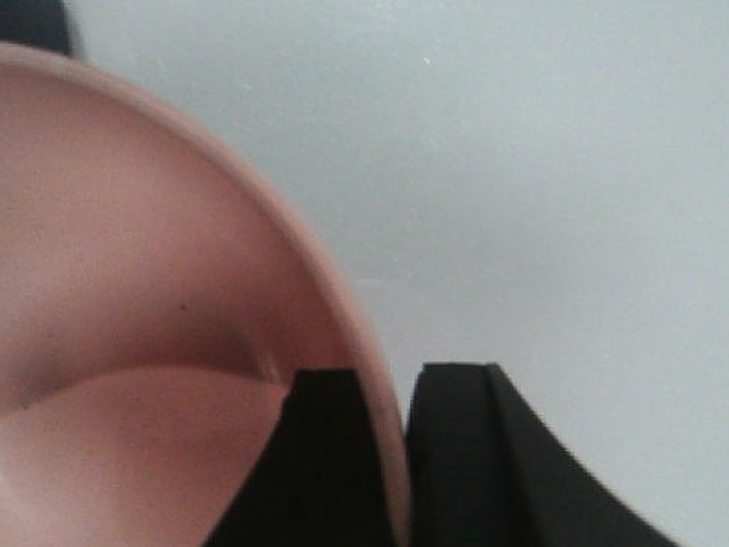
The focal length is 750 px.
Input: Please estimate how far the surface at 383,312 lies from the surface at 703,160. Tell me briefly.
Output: Approximately 13.1 centimeters.
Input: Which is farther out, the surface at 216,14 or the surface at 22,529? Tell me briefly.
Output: The surface at 216,14, by depth.
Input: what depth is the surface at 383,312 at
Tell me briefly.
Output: 28.0 centimeters.
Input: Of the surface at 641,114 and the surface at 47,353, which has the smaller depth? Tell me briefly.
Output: That would be the surface at 47,353.
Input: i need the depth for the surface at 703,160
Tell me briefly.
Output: Maybe 27.2 centimeters.
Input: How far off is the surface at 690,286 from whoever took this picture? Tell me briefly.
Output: Depth: 26.8 centimeters.
